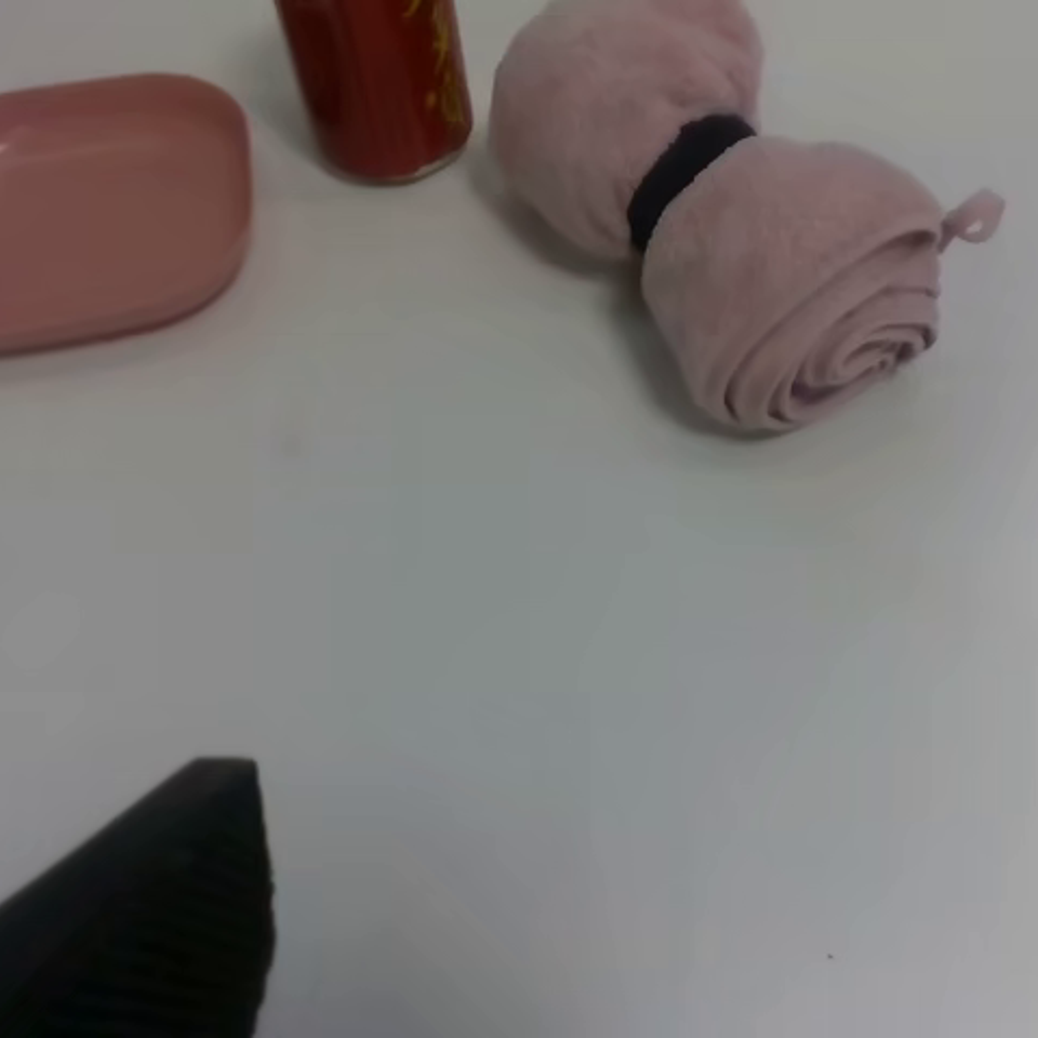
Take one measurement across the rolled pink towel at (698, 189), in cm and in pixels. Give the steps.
Actual span ≈ 17.2 cm
Endpoints: (510, 46), (918, 355)
Span in the image = √((918 - 510)² + (355 - 46)²) = 512 px
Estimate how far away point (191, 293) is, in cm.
46.4
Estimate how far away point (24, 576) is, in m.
0.402
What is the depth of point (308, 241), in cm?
49.5
